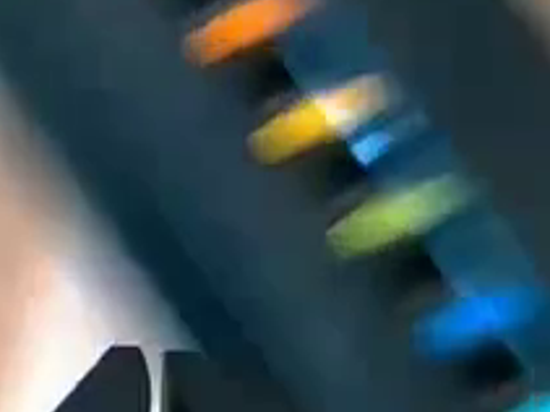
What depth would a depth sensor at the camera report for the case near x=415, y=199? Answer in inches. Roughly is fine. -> 7 inches
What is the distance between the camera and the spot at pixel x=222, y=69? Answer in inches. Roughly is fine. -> 6 inches
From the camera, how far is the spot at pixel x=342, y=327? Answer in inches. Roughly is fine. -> 6 inches
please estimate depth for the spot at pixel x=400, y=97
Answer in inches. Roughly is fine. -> 7 inches
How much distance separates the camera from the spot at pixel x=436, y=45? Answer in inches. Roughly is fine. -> 7 inches
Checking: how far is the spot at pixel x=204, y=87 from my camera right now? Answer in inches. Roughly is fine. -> 6 inches
